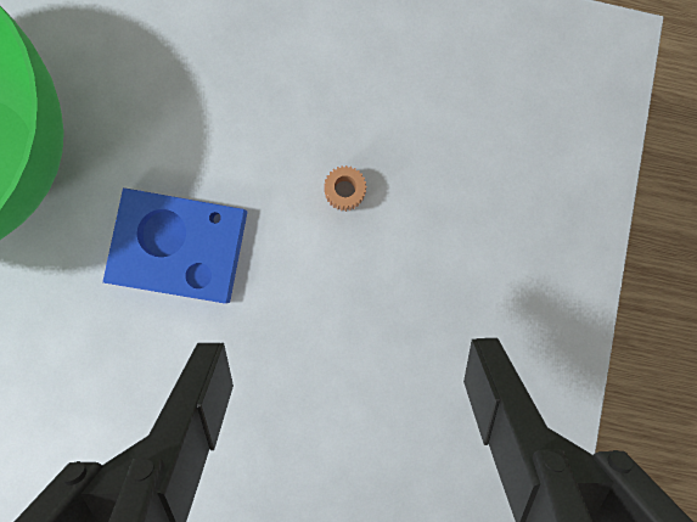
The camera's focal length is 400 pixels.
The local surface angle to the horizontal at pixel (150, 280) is 0°.
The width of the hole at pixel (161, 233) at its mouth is 3 centimeters.
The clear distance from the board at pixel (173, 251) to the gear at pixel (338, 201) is 6 centimeters.
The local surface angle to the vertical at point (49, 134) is 13°.
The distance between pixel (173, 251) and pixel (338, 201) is 13 centimeters.
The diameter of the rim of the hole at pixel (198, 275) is 2 centimeters.
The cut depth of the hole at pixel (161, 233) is 1 centimeter.
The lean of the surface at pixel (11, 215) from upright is 13°.
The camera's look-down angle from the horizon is 88°.
